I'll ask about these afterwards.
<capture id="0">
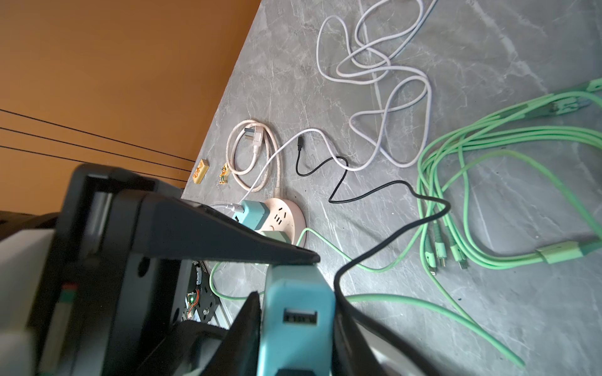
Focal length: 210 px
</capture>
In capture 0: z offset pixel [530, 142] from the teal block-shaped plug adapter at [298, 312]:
4.4 inches
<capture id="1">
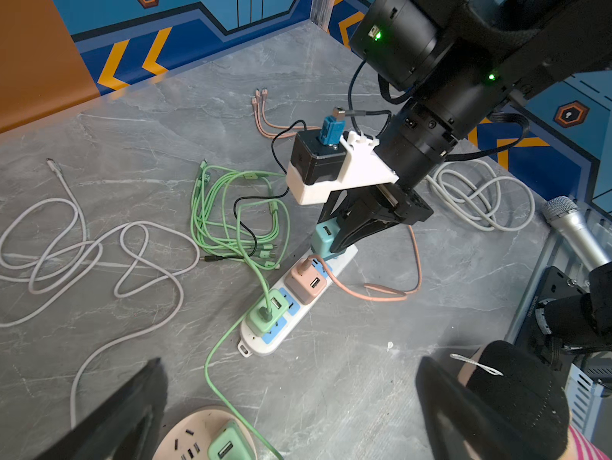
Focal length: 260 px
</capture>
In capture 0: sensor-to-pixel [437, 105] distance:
9.5 inches
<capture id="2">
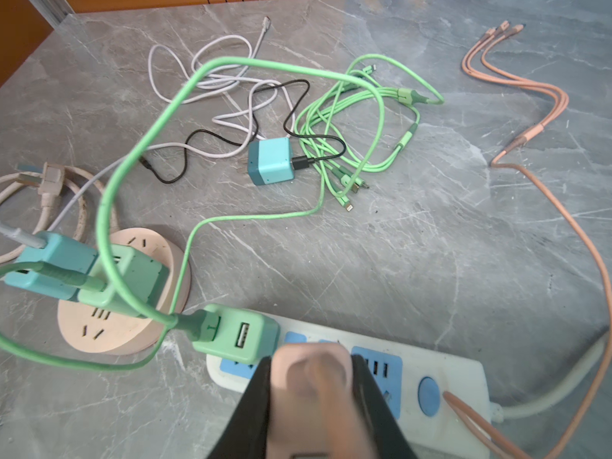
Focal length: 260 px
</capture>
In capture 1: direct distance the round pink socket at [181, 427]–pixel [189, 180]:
11.7 inches
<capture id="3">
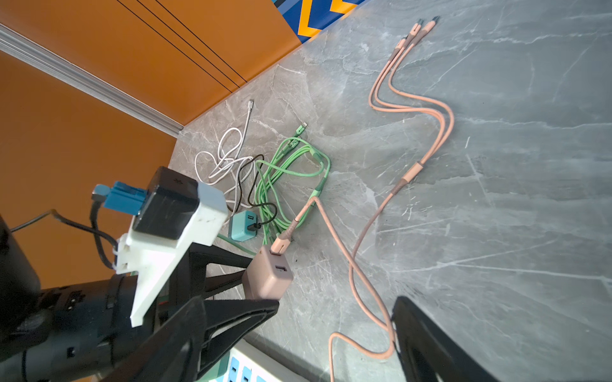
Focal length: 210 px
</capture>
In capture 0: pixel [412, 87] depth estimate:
10.3 inches
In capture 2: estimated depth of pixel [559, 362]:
7.3 inches
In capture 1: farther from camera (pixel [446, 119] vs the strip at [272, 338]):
The strip at [272, 338]
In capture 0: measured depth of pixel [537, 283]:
6.8 inches
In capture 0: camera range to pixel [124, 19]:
17.7 inches
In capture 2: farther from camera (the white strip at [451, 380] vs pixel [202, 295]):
Pixel [202, 295]
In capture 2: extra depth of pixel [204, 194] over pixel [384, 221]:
1.7 inches
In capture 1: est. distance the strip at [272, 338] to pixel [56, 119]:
18.4 inches
